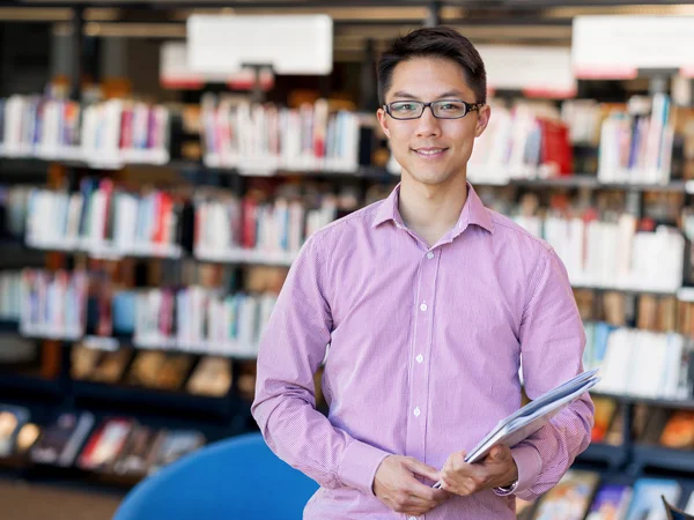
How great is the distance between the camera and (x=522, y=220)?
15.7ft

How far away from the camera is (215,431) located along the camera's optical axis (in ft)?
17.7

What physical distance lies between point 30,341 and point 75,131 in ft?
11.7

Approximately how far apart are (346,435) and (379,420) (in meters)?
0.06

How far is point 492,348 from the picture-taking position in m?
1.80

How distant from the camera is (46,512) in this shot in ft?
16.5

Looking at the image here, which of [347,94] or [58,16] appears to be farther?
[347,94]

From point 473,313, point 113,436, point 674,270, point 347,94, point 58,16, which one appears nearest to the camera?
point 473,313

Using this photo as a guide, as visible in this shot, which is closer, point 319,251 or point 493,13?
point 319,251

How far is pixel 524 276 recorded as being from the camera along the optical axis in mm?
1817

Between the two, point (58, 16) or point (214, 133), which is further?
point (58, 16)

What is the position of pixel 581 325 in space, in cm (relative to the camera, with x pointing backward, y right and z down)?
(-184, 42, 12)

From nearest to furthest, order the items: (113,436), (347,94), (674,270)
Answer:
1. (674,270)
2. (113,436)
3. (347,94)

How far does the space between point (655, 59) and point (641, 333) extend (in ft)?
4.06

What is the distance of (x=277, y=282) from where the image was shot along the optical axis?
234 inches

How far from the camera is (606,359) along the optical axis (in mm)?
4754

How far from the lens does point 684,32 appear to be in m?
4.36

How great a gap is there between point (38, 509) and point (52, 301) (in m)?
1.12

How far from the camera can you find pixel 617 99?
10.2 meters

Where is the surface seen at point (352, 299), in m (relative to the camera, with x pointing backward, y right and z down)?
(-1.86, 0.01, 0.07)

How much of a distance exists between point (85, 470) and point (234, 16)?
8.57 ft

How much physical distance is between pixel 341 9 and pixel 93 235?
1784mm

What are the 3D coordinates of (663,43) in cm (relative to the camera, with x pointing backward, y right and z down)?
(-439, 135, -93)
